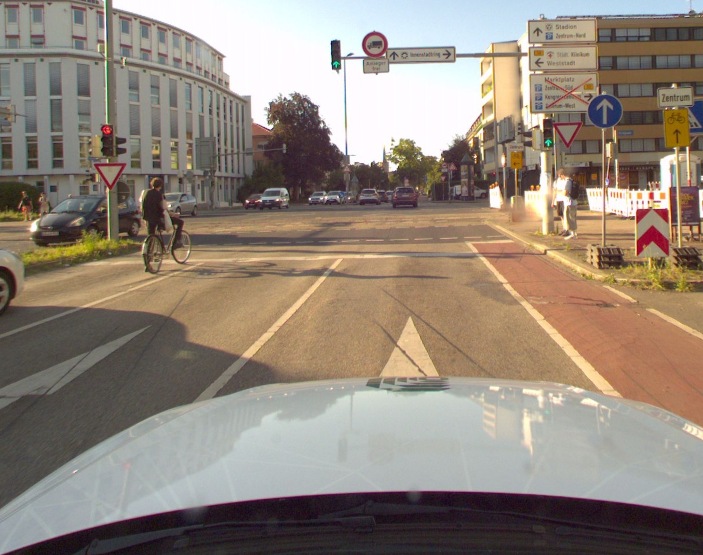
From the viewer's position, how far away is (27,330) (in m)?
6.27

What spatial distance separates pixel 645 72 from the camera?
4571 cm

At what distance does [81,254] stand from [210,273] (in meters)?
4.34

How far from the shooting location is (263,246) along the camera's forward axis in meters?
14.0

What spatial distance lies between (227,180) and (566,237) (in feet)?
223

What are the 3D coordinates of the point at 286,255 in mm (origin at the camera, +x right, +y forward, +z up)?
(-1429, 11779, 543)

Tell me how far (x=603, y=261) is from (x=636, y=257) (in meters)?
1.61

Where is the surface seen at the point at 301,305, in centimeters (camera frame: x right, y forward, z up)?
(-62, 681, -33)

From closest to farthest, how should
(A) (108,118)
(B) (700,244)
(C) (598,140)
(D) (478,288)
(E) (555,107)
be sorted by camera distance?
(D) (478,288) → (B) (700,244) → (E) (555,107) → (C) (598,140) → (A) (108,118)

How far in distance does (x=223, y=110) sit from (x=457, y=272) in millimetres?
67072

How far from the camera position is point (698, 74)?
45299 millimetres

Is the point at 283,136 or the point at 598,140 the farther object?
the point at 283,136

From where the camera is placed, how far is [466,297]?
689cm

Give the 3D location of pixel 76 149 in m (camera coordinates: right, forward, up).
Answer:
(-27.22, 51.66, 12.77)

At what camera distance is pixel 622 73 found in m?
45.8

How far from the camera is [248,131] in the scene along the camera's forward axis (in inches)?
3053

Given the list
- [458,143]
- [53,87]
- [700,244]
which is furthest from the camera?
[458,143]

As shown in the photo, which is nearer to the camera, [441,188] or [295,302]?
[295,302]

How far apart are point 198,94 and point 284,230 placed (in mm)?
50802

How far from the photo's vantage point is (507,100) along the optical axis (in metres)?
54.3

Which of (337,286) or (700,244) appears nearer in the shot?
(337,286)

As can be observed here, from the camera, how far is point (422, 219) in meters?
21.5

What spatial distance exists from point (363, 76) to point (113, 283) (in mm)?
8368
